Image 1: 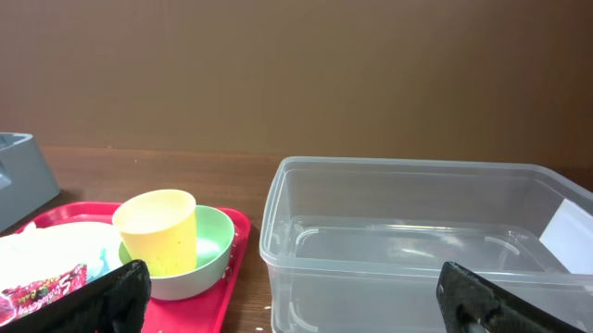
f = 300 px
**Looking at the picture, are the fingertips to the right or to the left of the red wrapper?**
right

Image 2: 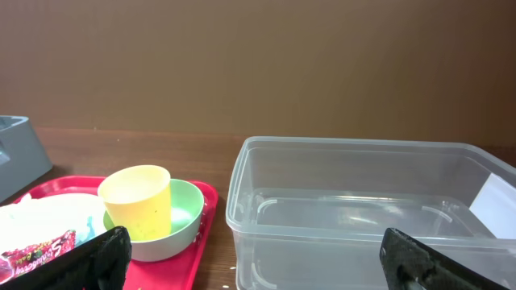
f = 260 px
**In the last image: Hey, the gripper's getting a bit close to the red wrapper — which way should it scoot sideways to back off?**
right

